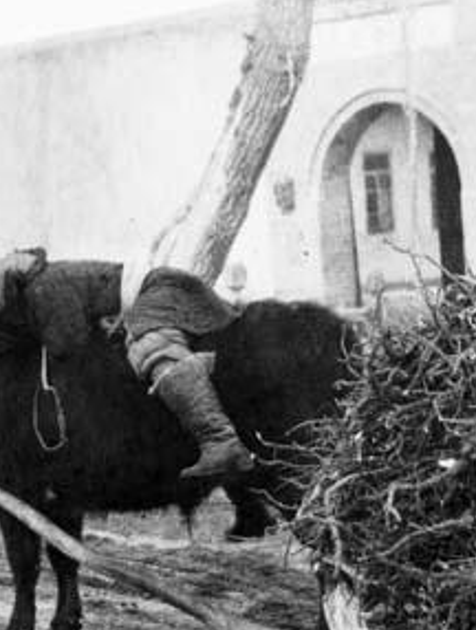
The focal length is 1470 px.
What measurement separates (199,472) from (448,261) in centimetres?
1789

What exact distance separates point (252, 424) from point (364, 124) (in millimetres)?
15542

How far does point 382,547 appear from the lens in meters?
4.60

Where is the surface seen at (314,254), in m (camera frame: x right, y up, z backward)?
(1.07, 0.85, -20.97)

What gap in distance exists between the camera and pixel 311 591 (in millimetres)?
7357

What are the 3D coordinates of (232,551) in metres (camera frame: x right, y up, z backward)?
(-0.03, -1.35, -8.35)

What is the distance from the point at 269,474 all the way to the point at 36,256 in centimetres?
138

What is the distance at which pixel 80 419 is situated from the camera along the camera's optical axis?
630 centimetres

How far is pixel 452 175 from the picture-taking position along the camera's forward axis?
916 inches

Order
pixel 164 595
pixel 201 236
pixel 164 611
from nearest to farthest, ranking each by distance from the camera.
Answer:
pixel 164 595, pixel 164 611, pixel 201 236

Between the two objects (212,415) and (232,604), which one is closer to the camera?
(212,415)

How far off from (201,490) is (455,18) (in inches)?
558

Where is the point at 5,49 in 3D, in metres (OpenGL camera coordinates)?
(-3.72, 4.24, -23.54)

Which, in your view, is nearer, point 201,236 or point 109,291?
point 109,291

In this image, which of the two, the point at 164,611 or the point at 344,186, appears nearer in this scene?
the point at 164,611

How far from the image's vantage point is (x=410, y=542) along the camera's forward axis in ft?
14.9

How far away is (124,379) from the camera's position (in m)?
6.25

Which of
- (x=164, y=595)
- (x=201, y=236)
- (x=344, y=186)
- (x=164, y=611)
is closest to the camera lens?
(x=164, y=595)

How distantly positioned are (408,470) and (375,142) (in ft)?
63.6

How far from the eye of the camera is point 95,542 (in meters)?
8.68

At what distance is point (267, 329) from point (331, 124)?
1488 cm

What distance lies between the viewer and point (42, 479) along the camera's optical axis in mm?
6529

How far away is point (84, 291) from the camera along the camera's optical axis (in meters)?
6.19
